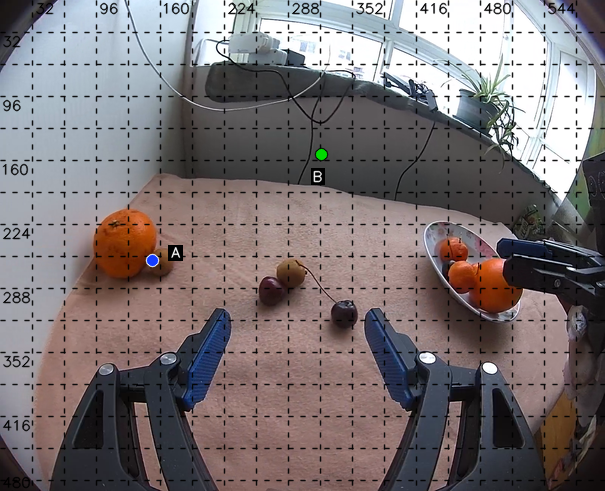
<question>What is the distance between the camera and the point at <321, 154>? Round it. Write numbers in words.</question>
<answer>eighteen inches</answer>
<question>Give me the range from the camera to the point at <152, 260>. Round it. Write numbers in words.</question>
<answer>seven inches</answer>
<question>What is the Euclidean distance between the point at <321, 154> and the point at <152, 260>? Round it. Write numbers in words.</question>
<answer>fifteen inches</answer>
